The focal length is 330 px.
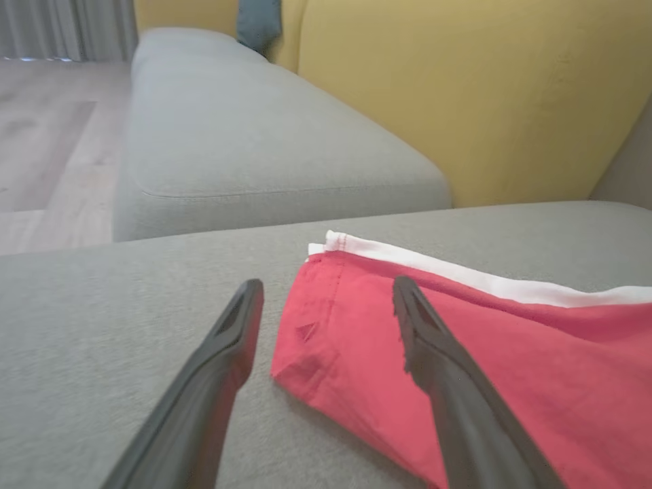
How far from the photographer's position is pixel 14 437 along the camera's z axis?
0.139 metres

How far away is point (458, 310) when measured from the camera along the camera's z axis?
0.208m

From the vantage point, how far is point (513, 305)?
20.5 centimetres

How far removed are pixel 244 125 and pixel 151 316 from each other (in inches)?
17.59

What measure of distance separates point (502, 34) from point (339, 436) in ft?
2.168

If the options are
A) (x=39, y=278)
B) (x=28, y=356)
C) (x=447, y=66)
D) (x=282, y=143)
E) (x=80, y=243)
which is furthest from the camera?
(x=80, y=243)

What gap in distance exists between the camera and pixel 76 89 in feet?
6.528

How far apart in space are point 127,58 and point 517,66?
3.368 metres

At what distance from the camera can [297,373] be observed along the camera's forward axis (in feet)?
0.564

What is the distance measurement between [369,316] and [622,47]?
0.617 metres

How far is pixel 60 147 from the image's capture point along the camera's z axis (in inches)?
50.44

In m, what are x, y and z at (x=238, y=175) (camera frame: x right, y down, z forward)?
(-0.123, -0.097, 0.469)

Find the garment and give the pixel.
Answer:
(570,367)

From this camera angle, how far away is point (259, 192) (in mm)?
467

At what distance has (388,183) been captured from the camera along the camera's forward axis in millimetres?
549

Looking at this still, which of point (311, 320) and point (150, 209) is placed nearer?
point (311, 320)

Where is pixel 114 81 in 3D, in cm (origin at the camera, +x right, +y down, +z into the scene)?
(-143.9, -111.5, 225.5)

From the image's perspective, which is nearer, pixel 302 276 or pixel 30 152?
pixel 302 276
